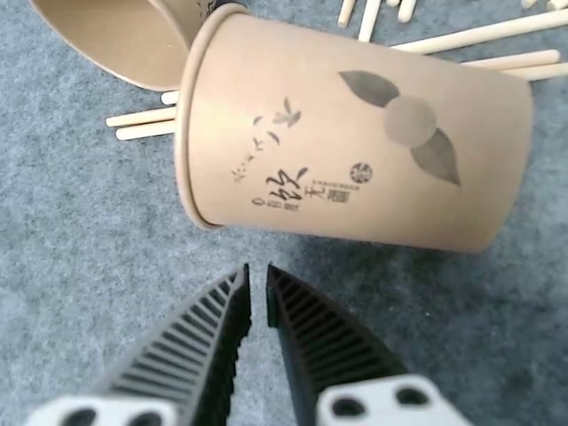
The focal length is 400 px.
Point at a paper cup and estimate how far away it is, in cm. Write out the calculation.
Location: (354, 160)
Opposite edges: (178, 110), (523, 167)
Span in pixels = sqrt((523 - 178)^2 + (167 - 110)^2) = 350 px
Real span: about 8.0 cm
Distance from the camera = focal length * real span / span in pixels = 400 * 8.0 / 350 = 9.1 cm
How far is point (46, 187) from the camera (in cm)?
18.9
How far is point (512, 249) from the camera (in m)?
0.13
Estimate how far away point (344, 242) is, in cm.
14.7
